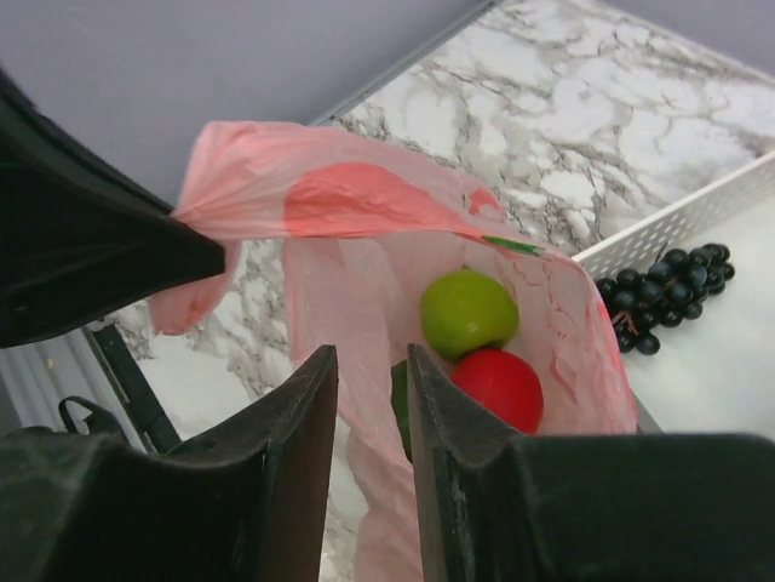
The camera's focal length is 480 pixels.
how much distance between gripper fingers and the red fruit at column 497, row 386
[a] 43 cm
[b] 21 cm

b

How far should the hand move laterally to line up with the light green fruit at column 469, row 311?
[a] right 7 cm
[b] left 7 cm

a

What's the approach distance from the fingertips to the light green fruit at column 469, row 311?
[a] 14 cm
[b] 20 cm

a

